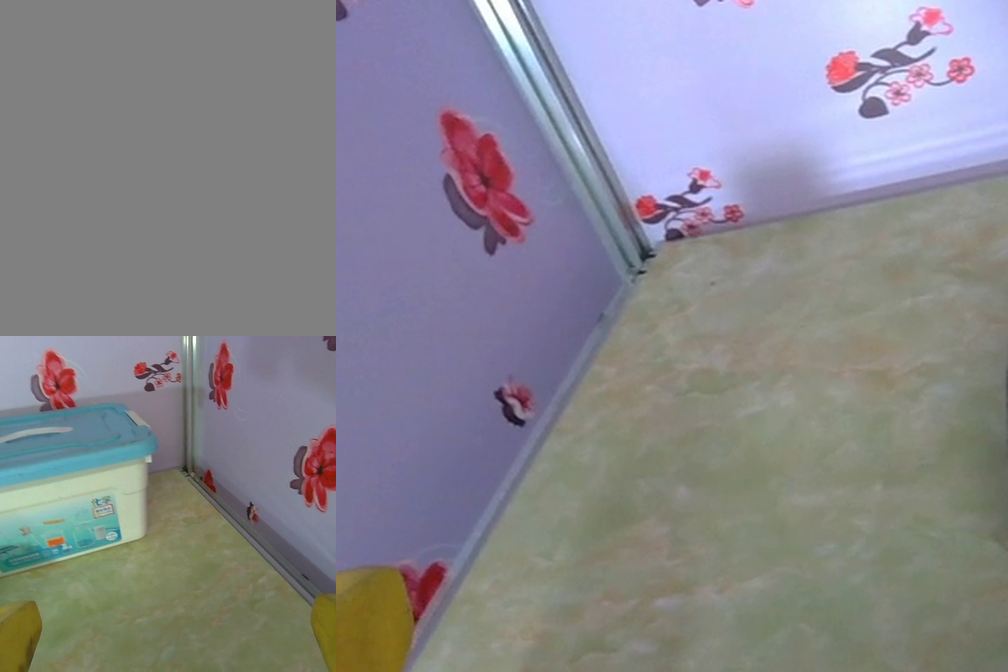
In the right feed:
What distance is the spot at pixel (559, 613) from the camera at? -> Around 36.0 cm.
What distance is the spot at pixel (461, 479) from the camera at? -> Around 51.6 cm.
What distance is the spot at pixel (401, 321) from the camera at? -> Around 48.7 cm.
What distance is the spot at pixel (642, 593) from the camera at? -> Around 34.6 cm.
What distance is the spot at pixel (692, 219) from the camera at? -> Around 69.2 cm.
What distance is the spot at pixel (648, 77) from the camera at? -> Around 60.6 cm.
